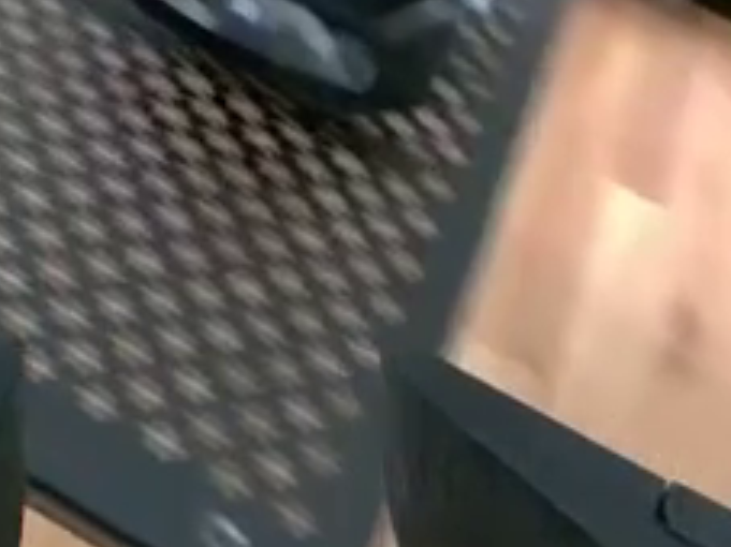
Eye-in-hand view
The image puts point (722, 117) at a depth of 65.8 centimeters.
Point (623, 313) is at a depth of 53.1 centimeters.
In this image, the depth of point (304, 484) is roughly 23.1 centimeters.
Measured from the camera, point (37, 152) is 25.4 centimeters away.
